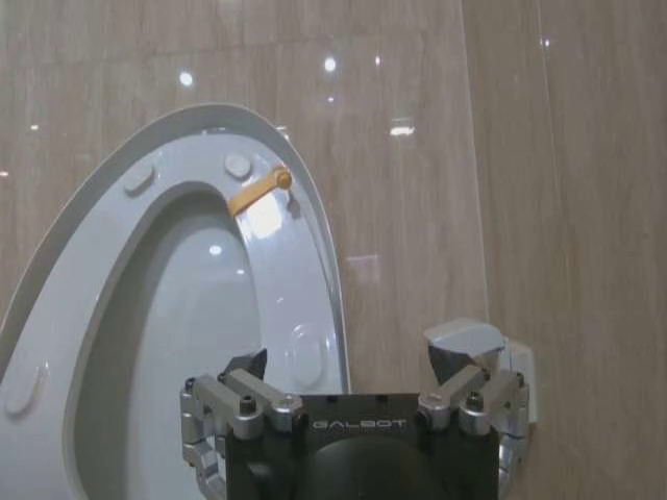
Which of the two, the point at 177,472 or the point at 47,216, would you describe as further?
the point at 47,216

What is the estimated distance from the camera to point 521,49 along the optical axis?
1.784 ft

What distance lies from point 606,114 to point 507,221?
23.6 cm

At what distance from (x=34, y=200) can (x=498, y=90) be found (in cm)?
98.9

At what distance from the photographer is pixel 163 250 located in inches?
17.82

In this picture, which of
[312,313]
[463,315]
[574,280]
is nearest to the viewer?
[312,313]

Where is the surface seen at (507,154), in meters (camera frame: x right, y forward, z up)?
(0.310, 0.611, 0.139)

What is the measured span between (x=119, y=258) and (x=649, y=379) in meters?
0.62

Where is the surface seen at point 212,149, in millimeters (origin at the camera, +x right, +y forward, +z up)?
(-170, 457, 109)

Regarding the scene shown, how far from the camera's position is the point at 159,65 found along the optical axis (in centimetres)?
75.0

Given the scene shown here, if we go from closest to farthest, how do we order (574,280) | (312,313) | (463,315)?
(312,313), (574,280), (463,315)

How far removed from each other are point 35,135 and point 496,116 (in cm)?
98.6

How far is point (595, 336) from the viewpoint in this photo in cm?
42.6

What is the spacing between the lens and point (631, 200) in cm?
36.4

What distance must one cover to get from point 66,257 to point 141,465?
21.7cm

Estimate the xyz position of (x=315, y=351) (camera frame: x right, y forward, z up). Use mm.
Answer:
(-22, 343, -73)

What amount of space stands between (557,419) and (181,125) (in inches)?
25.68

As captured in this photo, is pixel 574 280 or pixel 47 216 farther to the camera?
pixel 47 216

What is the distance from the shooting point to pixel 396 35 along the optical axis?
29.68 inches

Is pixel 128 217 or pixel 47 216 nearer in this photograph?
pixel 128 217

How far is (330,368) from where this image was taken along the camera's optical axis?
1.102ft

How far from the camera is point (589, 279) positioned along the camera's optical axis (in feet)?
1.42

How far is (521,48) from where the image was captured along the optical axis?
543 millimetres
